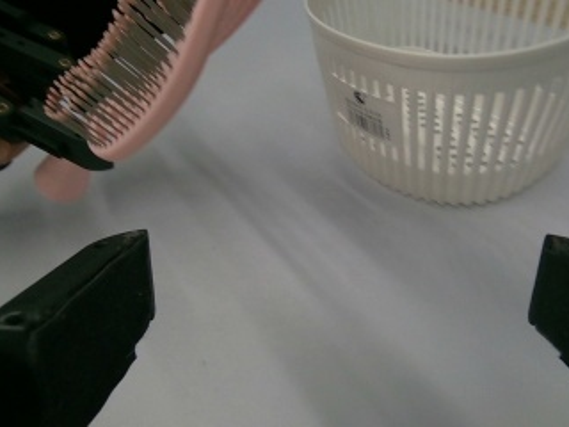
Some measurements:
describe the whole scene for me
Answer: A wrist or gripper camera looks over a plain light gray surface, with black jaws at the left and right edges. At the upper left, another black gripper appears to hold a pink item with bristles or teeth, like a hairbrush. A pale slotted plastic basket with a barcode sticker stands at the upper right.
does the white basket at x=468, y=98 sit further than 9 centimetres away from the lens
(Y/N)
Answer: Y.
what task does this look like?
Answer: Probably putting the pink item in the basket
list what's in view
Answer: A pale slotted basket with a barcode label, a pink hairbrush-like item, black gripper parts and a light gray surface.
